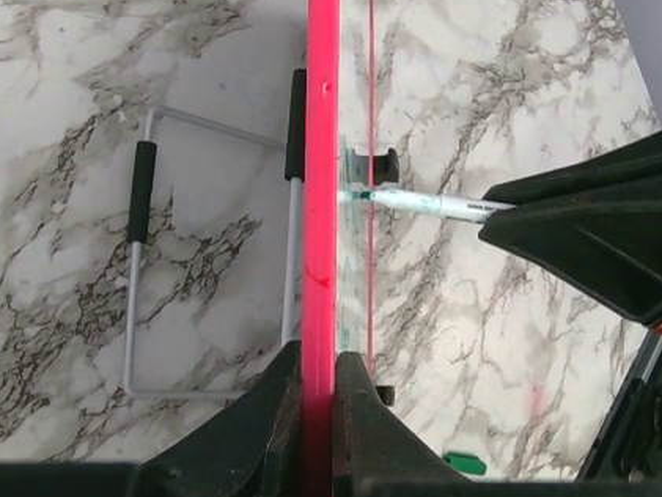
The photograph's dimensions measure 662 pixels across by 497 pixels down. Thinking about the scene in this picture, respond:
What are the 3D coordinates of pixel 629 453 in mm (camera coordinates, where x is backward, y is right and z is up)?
(-610, 307, -211)

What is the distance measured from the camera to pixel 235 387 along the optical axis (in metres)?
0.348

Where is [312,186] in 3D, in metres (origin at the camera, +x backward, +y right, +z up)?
(-0.120, -0.004, 0.012)

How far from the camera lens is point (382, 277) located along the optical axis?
43.1 cm

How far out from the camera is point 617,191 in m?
0.231

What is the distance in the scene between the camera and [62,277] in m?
0.298

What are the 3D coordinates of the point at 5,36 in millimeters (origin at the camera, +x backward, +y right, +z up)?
(-297, -153, 99)

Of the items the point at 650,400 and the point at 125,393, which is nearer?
the point at 125,393

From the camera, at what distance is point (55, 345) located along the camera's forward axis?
0.292 m

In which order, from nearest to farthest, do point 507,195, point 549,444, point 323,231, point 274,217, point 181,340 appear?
point 323,231
point 507,195
point 181,340
point 274,217
point 549,444

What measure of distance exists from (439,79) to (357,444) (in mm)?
447

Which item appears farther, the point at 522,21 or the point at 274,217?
the point at 522,21

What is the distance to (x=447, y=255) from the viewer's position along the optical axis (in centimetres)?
47.6

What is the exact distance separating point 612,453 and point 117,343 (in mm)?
505

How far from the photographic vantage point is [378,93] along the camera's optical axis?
0.449 meters

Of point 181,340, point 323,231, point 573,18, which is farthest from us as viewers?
point 573,18

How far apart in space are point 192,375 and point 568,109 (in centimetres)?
46.9

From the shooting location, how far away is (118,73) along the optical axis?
0.330m

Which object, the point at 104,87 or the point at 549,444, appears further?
the point at 549,444

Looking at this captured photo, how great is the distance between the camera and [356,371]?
0.402 feet

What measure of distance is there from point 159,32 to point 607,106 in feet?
1.675

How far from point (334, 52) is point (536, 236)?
0.498ft
